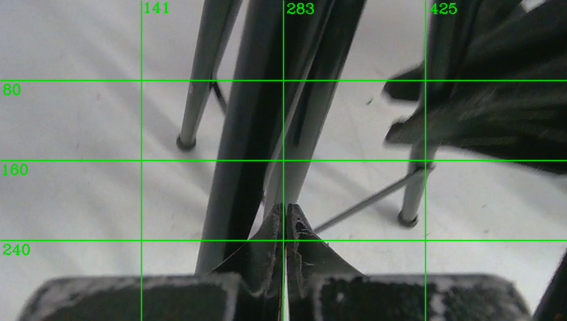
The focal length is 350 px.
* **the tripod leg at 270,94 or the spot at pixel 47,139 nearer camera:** the tripod leg at 270,94
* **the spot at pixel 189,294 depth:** 3.3 cm
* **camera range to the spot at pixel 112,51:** 39.7 cm
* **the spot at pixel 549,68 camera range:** 10.9 cm
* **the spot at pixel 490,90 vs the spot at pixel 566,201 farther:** the spot at pixel 566,201
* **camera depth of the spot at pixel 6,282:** 27.9 cm
